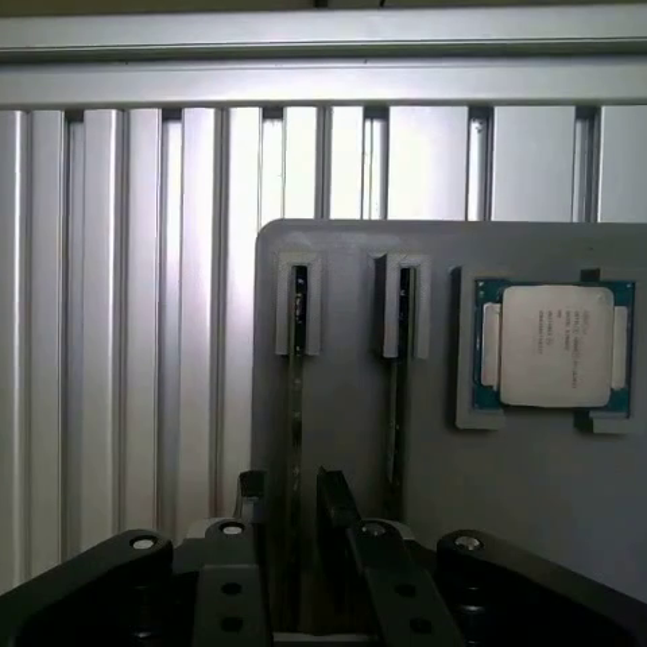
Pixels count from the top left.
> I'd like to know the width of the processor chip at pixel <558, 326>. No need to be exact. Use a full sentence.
A gripper closing on the processor chip at pixel <558, 326> needs an opening of about 4 centimeters.
